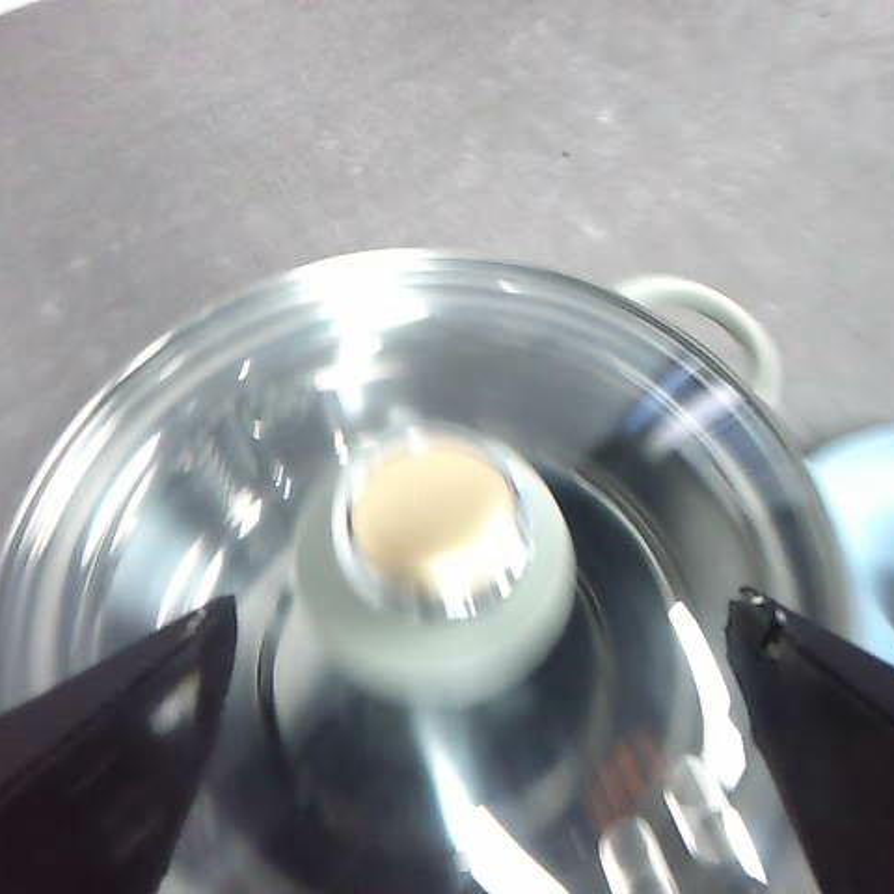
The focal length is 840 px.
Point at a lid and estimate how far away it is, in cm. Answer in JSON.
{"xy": [483, 501], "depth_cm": 19.3}
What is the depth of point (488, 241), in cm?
47.2
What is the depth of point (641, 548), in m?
0.313
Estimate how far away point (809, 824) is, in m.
0.111
